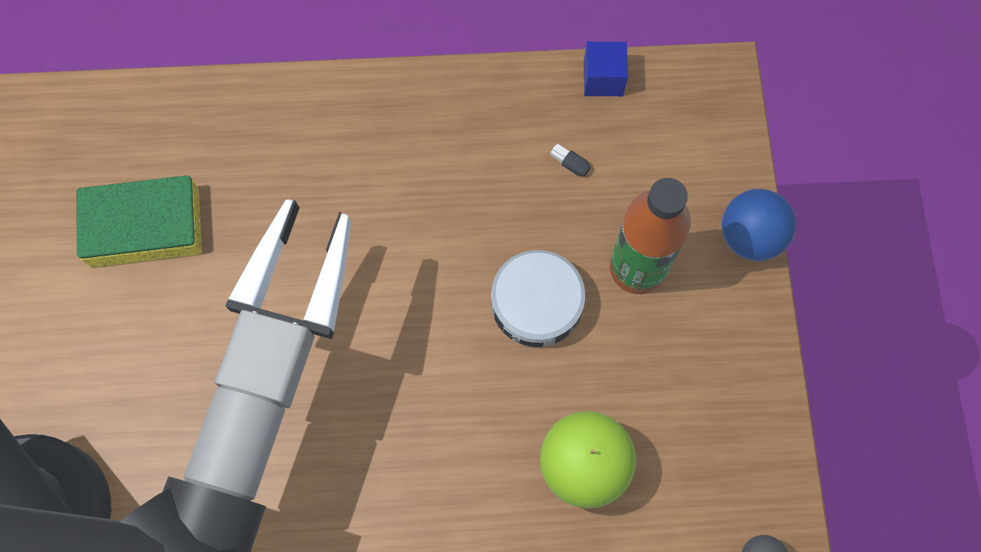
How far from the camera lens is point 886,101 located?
5.921ft

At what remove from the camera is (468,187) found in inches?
40.01

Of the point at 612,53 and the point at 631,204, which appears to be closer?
the point at 631,204

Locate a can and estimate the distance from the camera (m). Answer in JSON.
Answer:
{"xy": [537, 298], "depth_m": 0.944}

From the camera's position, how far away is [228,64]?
1.057m

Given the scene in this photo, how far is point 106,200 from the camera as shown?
3.202ft

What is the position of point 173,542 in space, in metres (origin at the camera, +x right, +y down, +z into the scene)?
(-0.224, 0.189, 0.744)

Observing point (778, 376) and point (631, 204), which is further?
point (778, 376)

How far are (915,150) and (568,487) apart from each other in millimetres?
1185

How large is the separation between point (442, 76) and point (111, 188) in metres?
0.336

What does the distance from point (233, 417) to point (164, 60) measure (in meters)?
1.204

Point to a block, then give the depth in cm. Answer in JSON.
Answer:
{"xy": [605, 69], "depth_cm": 101.3}

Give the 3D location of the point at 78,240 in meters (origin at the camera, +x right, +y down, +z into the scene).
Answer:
(-0.378, -0.032, 0.964)

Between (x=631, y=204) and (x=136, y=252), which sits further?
(x=136, y=252)

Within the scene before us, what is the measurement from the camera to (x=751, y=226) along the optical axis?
0.939m

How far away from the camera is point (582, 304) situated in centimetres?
94.5

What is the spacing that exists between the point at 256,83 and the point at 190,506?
1.523 ft

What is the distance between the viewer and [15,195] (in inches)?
39.84

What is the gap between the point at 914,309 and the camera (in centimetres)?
168.8
